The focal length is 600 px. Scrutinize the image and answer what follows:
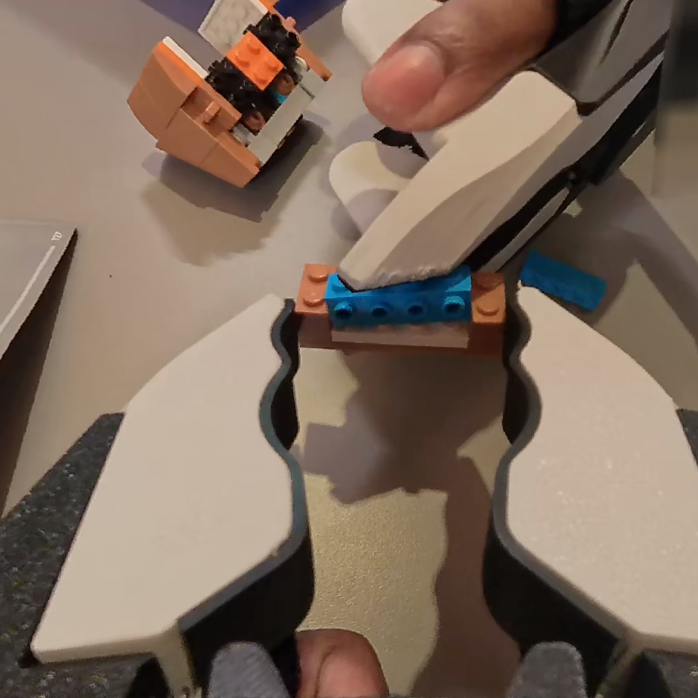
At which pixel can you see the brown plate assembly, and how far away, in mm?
(402, 334), 139 mm

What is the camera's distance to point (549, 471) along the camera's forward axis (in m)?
0.079

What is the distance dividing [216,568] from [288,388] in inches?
1.53

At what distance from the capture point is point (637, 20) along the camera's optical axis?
116 millimetres

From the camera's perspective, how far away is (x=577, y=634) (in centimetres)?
6.4

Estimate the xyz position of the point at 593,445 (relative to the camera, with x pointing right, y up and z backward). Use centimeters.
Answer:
(3.5, -1.4, -8.3)

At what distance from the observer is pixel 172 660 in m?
0.065

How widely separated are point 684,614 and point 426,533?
0.126m

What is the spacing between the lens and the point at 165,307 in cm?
21.4

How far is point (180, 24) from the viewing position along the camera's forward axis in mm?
285

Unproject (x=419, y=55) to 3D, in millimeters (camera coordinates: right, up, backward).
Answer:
(15, 59, -119)

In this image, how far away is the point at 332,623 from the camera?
0.559 ft

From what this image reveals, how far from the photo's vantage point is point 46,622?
0.067 metres
